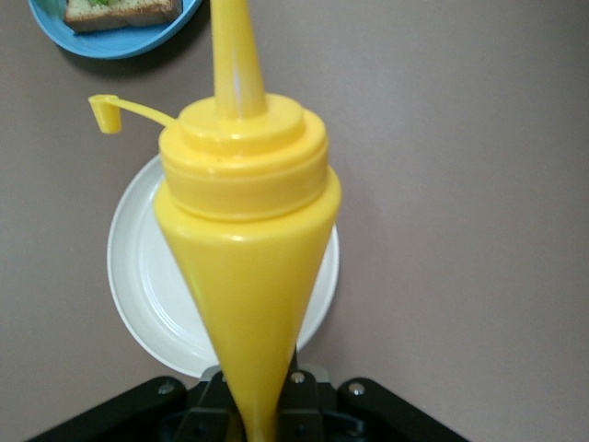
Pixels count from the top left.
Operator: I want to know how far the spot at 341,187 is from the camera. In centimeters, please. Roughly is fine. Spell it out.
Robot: thirty centimetres
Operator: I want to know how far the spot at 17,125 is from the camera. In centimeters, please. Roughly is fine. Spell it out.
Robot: thirty-seven centimetres
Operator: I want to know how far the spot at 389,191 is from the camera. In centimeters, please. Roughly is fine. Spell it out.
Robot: twenty-nine centimetres
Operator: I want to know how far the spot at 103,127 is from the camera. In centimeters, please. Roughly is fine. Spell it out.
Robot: thirty-four centimetres
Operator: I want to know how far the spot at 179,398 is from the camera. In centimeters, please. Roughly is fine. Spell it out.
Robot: eleven centimetres
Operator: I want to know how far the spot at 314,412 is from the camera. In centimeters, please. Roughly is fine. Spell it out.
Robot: nine centimetres
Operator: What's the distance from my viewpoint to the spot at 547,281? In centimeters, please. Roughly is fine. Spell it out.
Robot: twenty-six centimetres
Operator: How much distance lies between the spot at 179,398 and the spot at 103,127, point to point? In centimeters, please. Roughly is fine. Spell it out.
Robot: thirty-one centimetres
